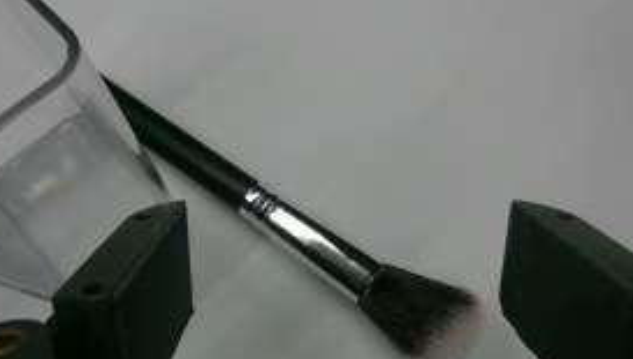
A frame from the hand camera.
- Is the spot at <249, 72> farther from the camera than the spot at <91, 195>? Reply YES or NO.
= YES.
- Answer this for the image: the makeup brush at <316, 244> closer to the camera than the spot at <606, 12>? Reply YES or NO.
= YES.
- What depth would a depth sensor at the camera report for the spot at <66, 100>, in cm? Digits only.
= 8.5
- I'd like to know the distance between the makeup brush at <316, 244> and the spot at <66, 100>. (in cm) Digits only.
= 8.6
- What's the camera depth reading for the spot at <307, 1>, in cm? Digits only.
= 20.1
